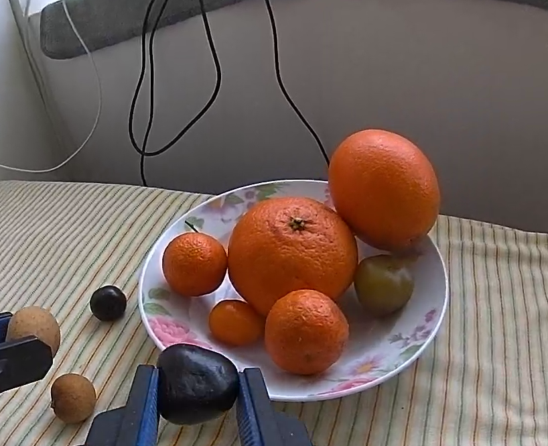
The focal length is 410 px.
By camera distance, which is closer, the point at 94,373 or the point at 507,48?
the point at 94,373

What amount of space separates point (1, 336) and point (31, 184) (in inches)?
12.89

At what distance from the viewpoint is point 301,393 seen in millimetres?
167

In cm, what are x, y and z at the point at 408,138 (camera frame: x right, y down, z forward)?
(14.9, -9.3, 42.9)

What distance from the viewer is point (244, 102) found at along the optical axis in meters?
0.454

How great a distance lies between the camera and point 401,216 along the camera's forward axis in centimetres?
21.4

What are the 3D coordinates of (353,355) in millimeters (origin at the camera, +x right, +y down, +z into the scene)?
(42, 65, 198)

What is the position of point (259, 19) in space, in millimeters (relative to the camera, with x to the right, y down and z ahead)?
(-6, -212, 393)

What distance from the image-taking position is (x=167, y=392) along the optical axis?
10.4 centimetres

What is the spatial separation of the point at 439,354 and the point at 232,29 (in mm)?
363

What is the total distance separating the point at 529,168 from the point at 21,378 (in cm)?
48.9

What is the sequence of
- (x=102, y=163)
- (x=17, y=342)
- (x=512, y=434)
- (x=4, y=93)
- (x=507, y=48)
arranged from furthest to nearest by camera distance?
(x=102, y=163) → (x=4, y=93) → (x=507, y=48) → (x=512, y=434) → (x=17, y=342)

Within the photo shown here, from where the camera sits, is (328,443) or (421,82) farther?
(421,82)

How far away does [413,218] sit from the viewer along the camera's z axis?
0.701 feet

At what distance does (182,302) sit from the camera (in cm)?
23.4

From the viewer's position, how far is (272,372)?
0.188 metres

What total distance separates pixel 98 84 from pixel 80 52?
0.050 m

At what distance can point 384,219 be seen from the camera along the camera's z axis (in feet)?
0.712

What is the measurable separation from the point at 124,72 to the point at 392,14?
0.319 metres

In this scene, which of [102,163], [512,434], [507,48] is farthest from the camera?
[102,163]

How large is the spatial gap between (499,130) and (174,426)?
412 millimetres

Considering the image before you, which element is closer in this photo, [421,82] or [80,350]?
[80,350]

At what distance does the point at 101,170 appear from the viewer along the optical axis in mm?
572
